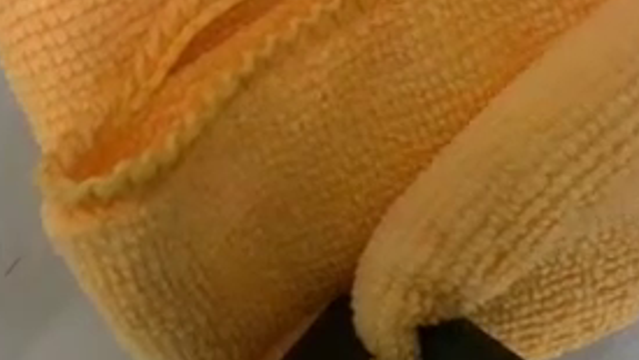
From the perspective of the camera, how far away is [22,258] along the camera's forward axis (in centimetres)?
10.4

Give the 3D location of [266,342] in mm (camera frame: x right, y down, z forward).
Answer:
(-8, 23, 106)

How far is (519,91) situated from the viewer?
10.2 centimetres

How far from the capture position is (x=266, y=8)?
98 millimetres

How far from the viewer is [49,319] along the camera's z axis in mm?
107

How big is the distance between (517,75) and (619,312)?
0.037 m

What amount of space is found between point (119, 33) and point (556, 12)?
2.30 inches

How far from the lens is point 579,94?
100mm

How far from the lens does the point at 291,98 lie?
0.327ft

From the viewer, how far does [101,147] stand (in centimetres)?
9.7

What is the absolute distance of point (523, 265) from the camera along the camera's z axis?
98 millimetres

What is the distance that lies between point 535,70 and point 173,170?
5.0 cm

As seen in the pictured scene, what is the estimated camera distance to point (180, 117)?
0.096m

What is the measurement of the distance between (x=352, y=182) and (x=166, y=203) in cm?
2.5

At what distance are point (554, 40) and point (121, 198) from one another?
0.062m

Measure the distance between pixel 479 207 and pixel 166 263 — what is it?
4.1 centimetres

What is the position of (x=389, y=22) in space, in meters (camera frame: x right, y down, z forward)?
(0.009, -0.021, 0.099)

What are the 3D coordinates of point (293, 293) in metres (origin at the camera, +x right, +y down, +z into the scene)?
(-0.004, 0.016, 0.105)
